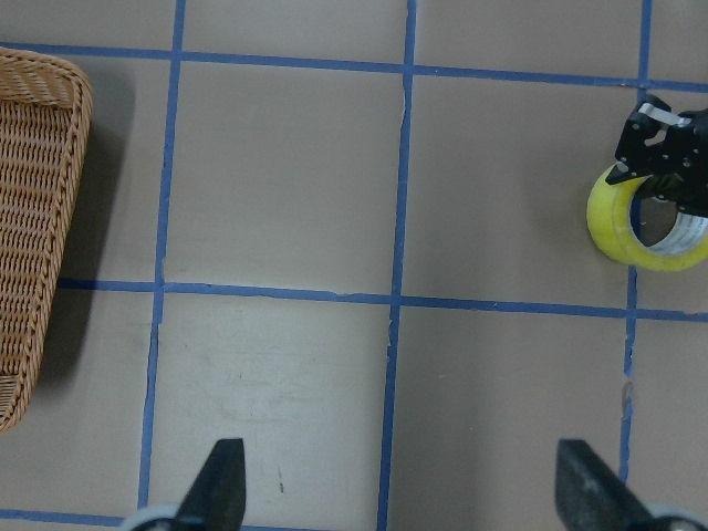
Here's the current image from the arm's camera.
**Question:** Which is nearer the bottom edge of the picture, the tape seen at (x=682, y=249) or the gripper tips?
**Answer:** The gripper tips

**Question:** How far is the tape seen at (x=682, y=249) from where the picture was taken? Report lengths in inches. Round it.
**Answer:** 19in

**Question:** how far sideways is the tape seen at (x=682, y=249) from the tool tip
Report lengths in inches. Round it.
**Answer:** Right by 11in

